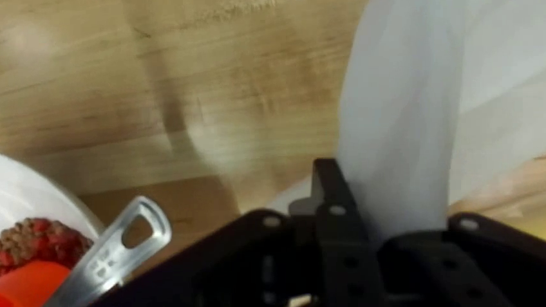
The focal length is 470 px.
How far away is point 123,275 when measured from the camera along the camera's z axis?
0.576 ft

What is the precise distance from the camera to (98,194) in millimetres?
268

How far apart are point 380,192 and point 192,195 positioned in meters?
0.142

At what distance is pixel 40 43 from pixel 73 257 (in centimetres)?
12.6

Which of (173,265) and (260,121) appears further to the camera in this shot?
(260,121)

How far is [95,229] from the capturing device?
0.608 ft

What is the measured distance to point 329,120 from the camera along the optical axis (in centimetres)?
23.7

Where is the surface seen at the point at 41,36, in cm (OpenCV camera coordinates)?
(-13.5, -6.9, 27.0)

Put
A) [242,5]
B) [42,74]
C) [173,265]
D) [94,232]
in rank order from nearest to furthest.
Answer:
1. [173,265]
2. [94,232]
3. [242,5]
4. [42,74]

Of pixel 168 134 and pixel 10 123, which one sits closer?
pixel 168 134

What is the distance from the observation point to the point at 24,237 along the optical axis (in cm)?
25.2

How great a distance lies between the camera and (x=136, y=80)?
10.17 inches

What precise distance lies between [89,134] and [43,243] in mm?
64

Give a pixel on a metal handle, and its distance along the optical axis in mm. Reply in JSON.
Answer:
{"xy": [101, 271], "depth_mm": 178}

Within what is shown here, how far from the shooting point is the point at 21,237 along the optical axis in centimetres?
25.3

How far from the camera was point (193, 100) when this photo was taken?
0.252 meters

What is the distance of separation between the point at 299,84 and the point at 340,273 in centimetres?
15.4

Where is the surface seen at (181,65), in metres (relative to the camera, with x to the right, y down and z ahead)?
(-0.050, -0.047, 0.252)
